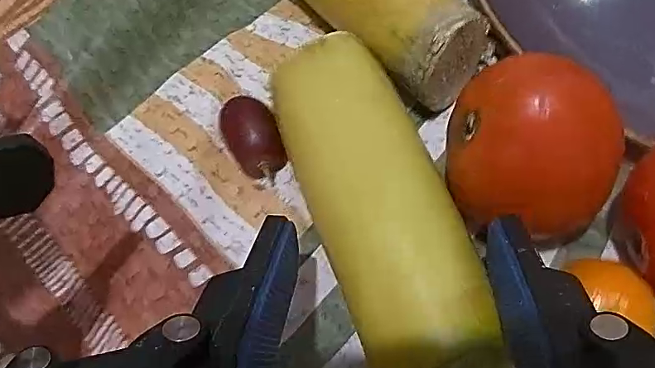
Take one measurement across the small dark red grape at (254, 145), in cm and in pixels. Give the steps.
Real size ~ 2.8 cm
Endpoints: (238, 96), (266, 180)
Apparent size = sqrt((266 - 238)**2 + (180 - 96)**2) = 89 px
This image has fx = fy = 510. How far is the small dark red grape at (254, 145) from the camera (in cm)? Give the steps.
Depth = focal length * real size / apparent size = 510 * 2.8 / 89 = 16.0 cm
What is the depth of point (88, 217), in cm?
14.5
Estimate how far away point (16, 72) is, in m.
0.181
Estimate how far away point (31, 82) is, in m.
0.179
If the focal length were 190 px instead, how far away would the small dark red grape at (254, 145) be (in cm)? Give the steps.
Depth = focal length * real size / apparent size = 190 * 2.8 / 89 = 6.0 cm
